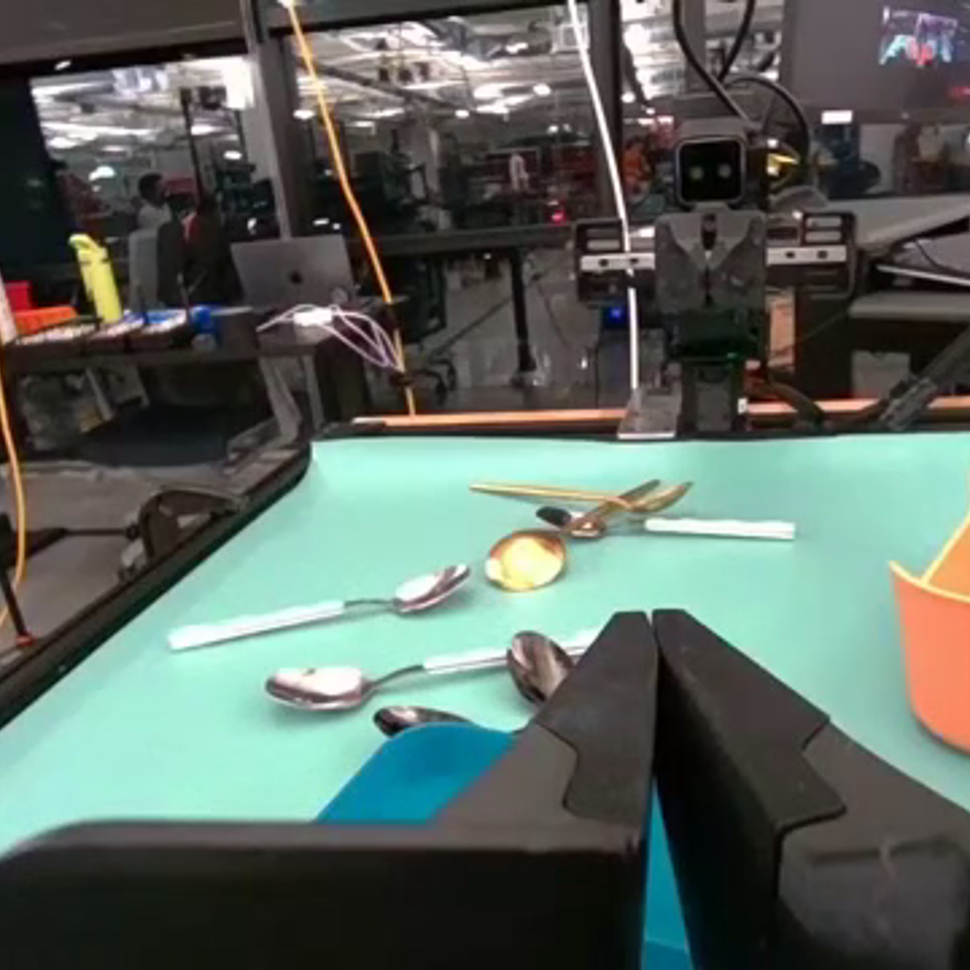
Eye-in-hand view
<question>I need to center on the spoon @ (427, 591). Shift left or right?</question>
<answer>Measured against the claw, the spoon @ (427, 591) lies left.</answer>
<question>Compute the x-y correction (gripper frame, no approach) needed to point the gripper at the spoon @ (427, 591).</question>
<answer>The in-plane displacement from the gripper axis to the spoon @ (427, 591) amounts to 9.2 centimeters left and 17.8 centimeters down.</answer>
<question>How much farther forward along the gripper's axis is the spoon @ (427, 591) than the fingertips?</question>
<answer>Moving straight along its axis, the tool tip reaches the level of the spoon @ (427, 591) after 37.3 centimeters.</answer>
